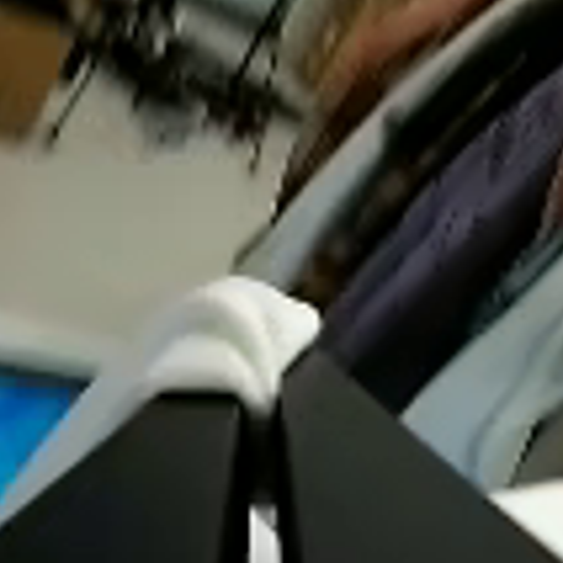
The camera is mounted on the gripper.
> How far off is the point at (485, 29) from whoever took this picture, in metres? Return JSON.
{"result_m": 1.109}
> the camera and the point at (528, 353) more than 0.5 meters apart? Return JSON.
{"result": true}
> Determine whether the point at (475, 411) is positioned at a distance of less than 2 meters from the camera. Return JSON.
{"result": true}
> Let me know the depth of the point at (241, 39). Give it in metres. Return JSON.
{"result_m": 2.843}
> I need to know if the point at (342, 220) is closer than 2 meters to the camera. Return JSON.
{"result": true}
